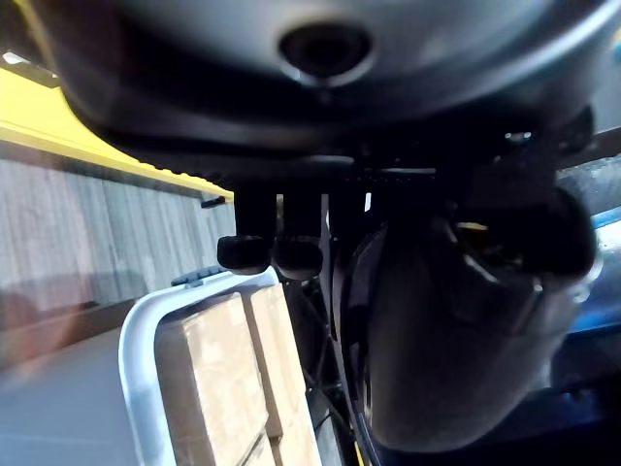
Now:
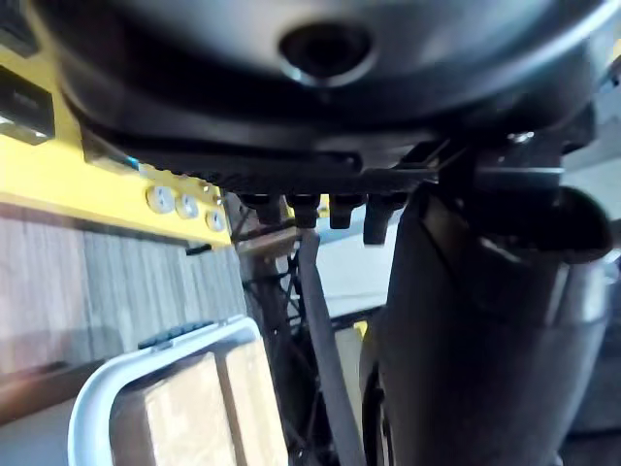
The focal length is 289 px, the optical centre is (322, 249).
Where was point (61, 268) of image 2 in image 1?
[84, 215]
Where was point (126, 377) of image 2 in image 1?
[165, 308]
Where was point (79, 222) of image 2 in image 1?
[97, 171]
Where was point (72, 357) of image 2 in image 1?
[101, 298]
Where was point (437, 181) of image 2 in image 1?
on the gripper
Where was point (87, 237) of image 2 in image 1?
[107, 186]
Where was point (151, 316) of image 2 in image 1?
[172, 263]
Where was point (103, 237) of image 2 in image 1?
[122, 186]
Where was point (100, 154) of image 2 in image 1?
hidden
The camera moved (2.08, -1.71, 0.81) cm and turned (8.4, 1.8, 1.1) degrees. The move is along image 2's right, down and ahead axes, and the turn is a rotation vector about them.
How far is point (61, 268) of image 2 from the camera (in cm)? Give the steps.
Same point in image 1: (84, 215)
Lens distortion: small
With the camera's turn undone = (84, 215) rotated by (-8.4, -1.8, -1.1) degrees = (69, 262)
Parallax in x = 69 − 61 = 8 px, too small to triangulate
Depth by eye ≈ 82.8 cm
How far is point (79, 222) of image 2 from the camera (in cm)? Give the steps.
Same point in image 1: (97, 171)
Lens distortion: small
With the camera's turn undone = (97, 171) rotated by (-8.4, -1.8, -1.1) degrees = (87, 218)
Parallax in x = 87 − 79 = 8 px, too small to triangulate
Depth by eye ≈ 91.9 cm
